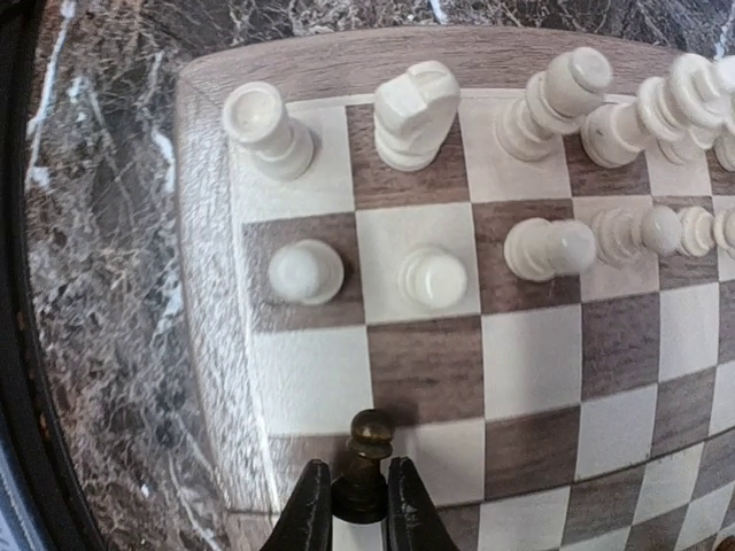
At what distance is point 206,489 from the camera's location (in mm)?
133

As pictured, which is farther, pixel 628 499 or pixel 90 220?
pixel 90 220

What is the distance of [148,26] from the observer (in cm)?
12.7

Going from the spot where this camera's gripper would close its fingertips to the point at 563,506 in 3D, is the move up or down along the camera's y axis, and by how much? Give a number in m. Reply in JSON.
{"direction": "down", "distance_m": 0.023}

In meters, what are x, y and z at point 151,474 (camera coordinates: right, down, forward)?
(-0.086, 0.082, 0.134)

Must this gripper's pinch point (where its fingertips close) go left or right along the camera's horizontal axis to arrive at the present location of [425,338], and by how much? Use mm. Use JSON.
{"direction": "right", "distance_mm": 17}

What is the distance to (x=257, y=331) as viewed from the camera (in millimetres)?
103

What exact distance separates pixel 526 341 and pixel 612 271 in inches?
1.34

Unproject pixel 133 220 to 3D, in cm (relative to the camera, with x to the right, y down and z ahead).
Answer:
(-8.3, -2.1, 13.0)

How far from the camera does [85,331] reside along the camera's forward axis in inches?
5.23

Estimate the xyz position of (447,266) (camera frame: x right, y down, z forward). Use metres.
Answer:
(0.017, -0.002, 0.074)

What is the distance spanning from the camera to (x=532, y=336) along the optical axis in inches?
3.92

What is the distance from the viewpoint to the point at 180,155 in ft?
0.339

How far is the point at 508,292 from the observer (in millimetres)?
100

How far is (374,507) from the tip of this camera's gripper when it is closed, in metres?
0.025

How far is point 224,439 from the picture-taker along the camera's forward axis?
10.5 cm

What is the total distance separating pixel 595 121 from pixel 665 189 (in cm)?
3.6

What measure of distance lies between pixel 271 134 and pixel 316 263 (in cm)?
2.7

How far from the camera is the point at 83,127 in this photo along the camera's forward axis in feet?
0.425

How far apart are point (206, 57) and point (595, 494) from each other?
187 mm

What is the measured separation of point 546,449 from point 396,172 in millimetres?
91

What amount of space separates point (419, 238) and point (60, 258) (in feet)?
0.471

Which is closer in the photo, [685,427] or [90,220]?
[685,427]

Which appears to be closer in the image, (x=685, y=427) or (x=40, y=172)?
(x=685, y=427)

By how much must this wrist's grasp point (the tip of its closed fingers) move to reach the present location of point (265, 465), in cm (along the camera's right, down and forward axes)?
(-2.7, 0.4, 1.1)
